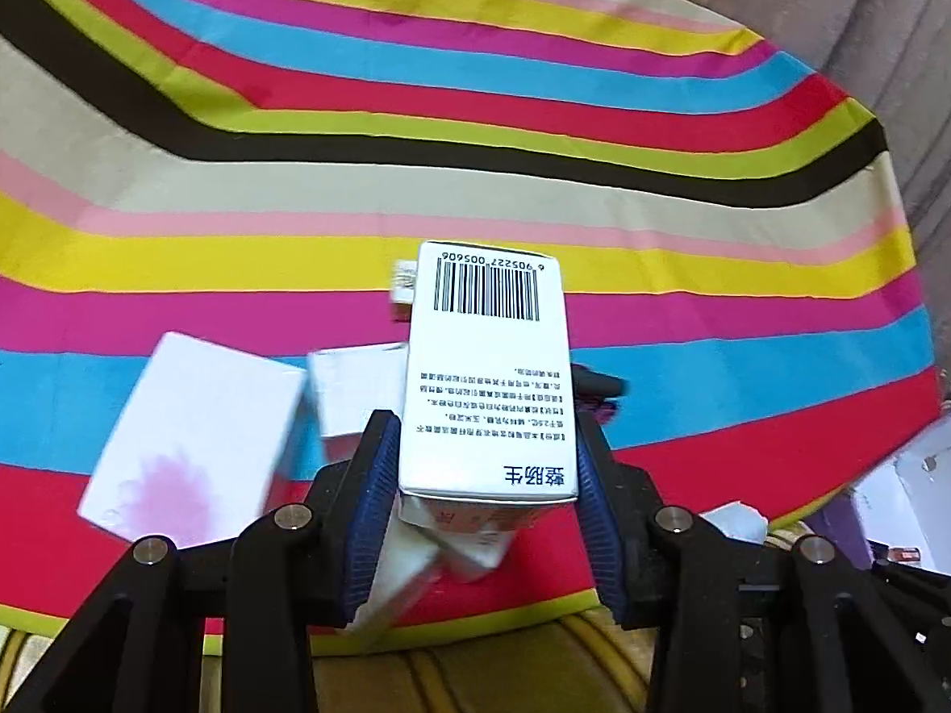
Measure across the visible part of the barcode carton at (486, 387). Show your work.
Actual size ≈ 3.7 cm
Opposite edges: (405, 387), (571, 387)
Apparent size = 571 - 405 = 166 px
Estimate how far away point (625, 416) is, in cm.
25.2
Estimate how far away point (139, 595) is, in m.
0.051
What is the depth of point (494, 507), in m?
0.096
